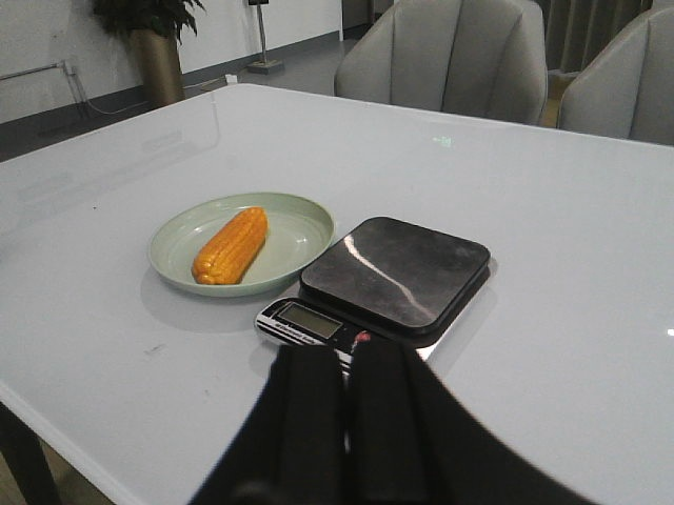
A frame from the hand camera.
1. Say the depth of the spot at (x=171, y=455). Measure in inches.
14.2 in.
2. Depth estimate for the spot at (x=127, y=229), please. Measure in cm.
64.0 cm.
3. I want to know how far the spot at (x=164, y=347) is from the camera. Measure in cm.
45.5 cm.
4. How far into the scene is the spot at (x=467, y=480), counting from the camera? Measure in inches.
2.7 in.
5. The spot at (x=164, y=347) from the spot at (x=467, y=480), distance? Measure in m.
0.424 m.
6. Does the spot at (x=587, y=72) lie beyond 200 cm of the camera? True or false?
False.
